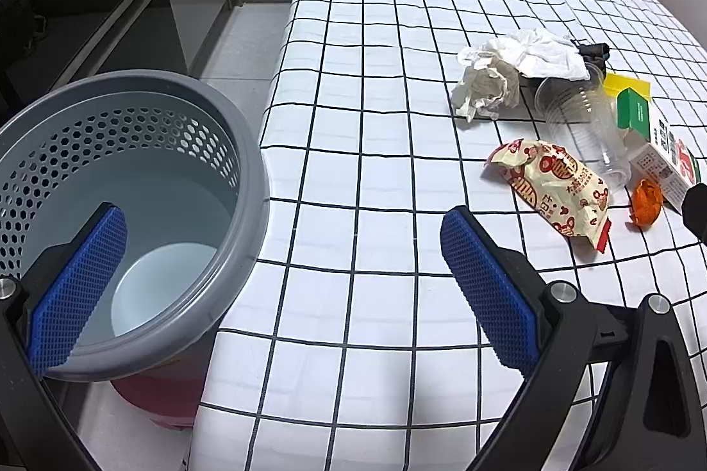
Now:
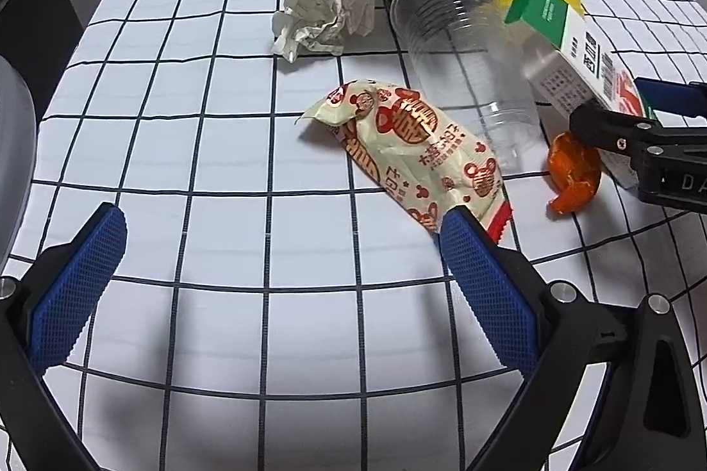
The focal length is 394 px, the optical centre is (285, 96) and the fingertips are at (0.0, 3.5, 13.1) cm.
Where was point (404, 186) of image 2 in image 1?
[553, 207]
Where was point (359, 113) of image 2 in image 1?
[528, 159]
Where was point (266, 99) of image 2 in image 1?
[454, 147]
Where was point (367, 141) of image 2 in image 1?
[533, 178]
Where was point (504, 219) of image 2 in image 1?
[607, 229]
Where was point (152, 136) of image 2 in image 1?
[374, 168]
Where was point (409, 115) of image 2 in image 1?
[562, 161]
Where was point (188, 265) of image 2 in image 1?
[422, 260]
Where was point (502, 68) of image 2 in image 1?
[603, 140]
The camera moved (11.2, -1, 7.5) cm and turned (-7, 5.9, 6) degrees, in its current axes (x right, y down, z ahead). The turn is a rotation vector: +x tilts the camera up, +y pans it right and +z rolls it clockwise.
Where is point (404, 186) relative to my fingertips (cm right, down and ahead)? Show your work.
Same point in image 1: (553, 207)
Lens distortion: too large to triangulate
Estimated depth ~ 16.6 cm
Right of the camera ~ 5.3 cm
Down from the camera ~ 4.0 cm
From the fingertips = (right, down, depth) - fingertips = (5.3, 4.0, 16.6) - (0.0, 3.5, 13.1) = (5.3, 0.5, 3.5) cm
Between the fingers? no
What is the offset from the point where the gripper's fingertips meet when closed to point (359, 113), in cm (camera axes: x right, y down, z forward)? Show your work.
Same point in image 1: (528, 159)
Lens distortion: too large to triangulate
Estimated depth ~ 17.7 cm
Right of the camera = (x - centre x) * depth / focal length = (359 - 285) * 17.7 / 394 = 3.3 cm
Down from the camera = (y - centre y) * depth / focal length = (113 - 96) * 17.7 / 394 = 0.8 cm
From the fingertips = (right, down, depth) - fingertips = (3.3, 0.8, 17.7) - (0.0, 3.5, 13.1) = (3.3, -2.7, 4.6) cm
Between the fingers? no
